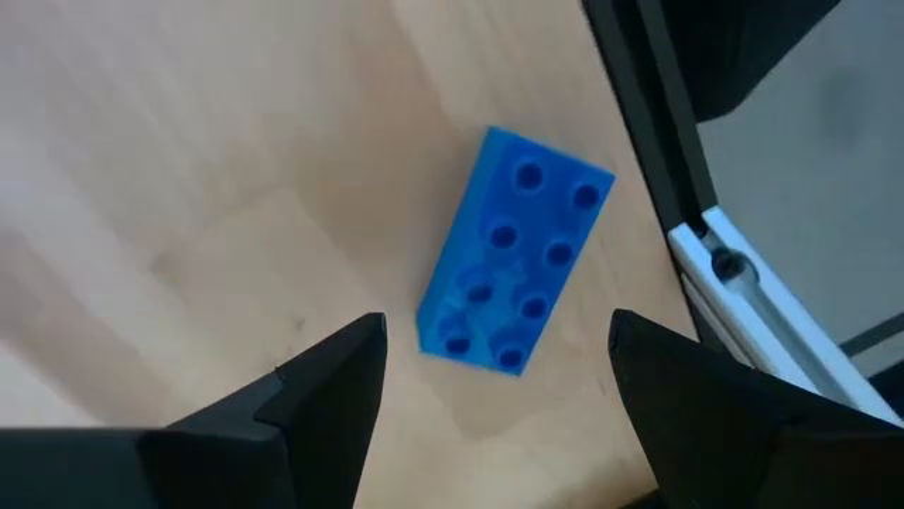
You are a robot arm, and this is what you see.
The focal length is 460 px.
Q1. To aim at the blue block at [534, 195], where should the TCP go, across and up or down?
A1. right 1.1 cm, up 2.9 cm

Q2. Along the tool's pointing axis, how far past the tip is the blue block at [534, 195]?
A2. 2.6 cm

